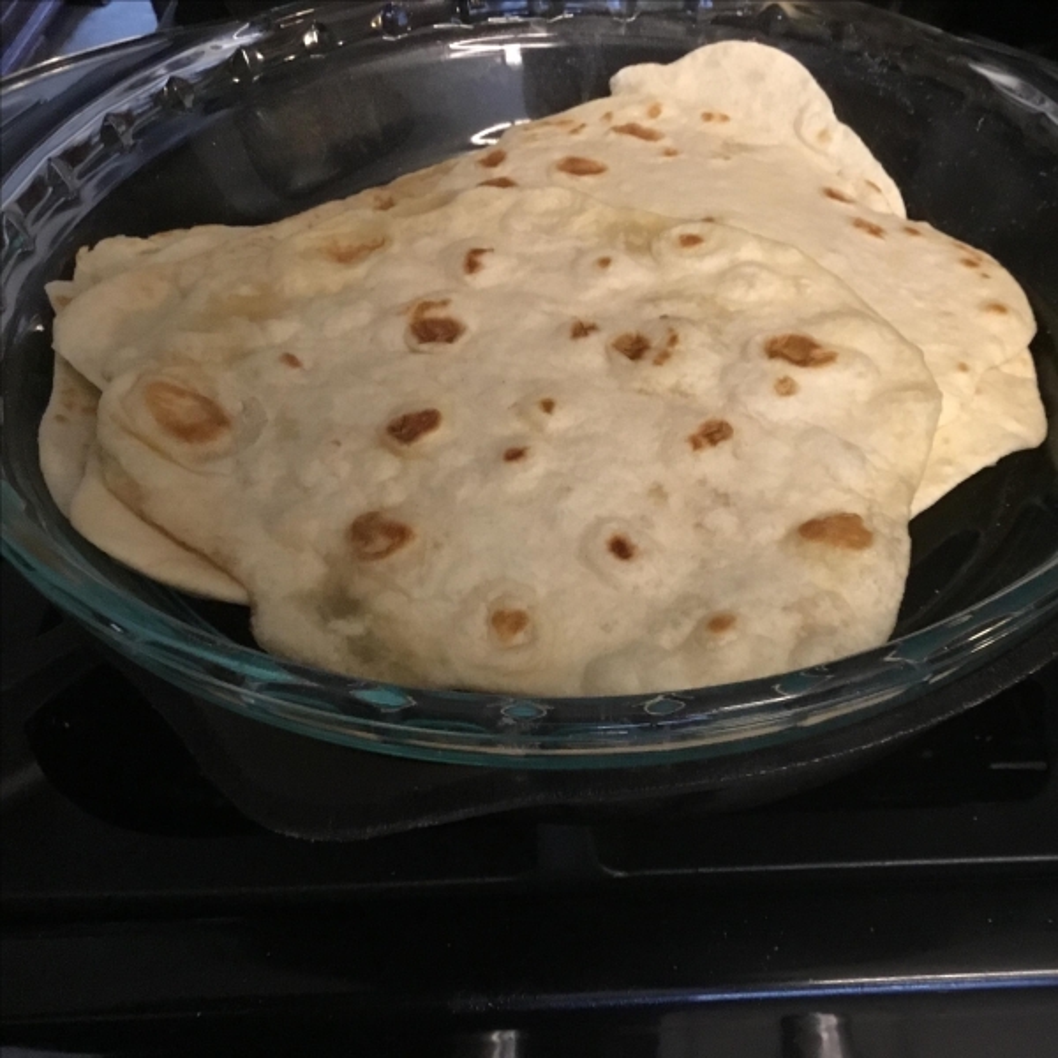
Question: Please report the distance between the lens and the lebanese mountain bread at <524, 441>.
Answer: Around 33.7 centimetres.

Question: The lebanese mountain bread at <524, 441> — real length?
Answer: My estimate is 17.5 centimetres.

